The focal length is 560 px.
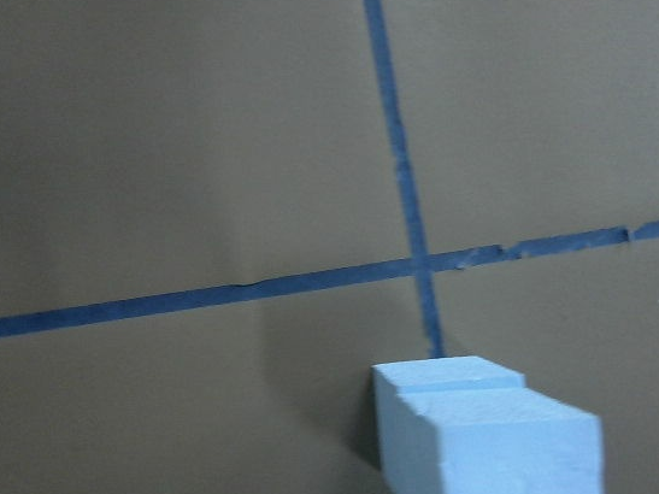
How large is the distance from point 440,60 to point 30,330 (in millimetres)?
264

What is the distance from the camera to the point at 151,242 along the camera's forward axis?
298 mm

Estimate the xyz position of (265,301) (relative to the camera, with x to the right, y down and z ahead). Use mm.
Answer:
(-35, 30, 303)

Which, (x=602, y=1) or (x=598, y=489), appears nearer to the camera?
(x=598, y=489)

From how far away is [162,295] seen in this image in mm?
297

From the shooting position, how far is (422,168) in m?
0.32

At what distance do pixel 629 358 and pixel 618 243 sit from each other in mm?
68

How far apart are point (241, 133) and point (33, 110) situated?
4.19 inches

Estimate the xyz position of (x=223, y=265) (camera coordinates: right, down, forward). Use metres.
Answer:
(-0.057, 0.010, 0.302)

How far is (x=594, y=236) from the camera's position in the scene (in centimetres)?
32.5

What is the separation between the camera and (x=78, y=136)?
0.970 ft

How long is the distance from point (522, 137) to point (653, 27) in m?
0.11

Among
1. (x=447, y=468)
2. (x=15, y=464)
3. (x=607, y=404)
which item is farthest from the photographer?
(x=607, y=404)

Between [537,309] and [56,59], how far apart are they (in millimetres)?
294

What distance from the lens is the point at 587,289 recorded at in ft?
1.06

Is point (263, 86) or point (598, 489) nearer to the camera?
point (598, 489)

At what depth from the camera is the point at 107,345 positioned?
293 mm

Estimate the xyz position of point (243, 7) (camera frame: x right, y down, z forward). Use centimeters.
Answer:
(-4.6, -12.9, 30.7)

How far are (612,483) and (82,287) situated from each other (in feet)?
1.04

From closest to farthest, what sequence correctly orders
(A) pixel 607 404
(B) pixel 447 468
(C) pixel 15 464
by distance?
(B) pixel 447 468
(C) pixel 15 464
(A) pixel 607 404

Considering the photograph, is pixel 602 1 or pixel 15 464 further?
pixel 602 1

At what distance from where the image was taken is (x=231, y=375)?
300mm

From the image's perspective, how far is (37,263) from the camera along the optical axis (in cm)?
29.1
